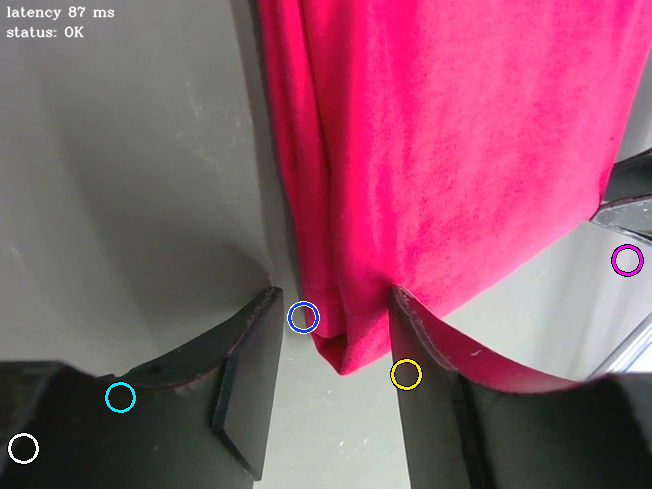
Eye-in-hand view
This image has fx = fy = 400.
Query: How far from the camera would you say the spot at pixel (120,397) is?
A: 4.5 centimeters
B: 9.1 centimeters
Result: A
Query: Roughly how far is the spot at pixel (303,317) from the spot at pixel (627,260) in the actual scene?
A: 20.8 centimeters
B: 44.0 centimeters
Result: B
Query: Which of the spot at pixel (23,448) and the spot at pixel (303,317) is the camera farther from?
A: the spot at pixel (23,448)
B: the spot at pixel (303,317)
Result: B
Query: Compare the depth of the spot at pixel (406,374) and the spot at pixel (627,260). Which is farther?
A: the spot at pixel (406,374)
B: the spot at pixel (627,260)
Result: B
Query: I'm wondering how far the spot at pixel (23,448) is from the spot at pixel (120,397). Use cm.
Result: 1.2 centimeters.
